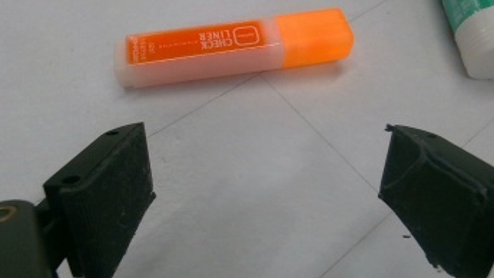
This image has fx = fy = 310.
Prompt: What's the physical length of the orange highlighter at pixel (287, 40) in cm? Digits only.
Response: 11.3

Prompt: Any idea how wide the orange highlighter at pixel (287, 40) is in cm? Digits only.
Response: 2.4

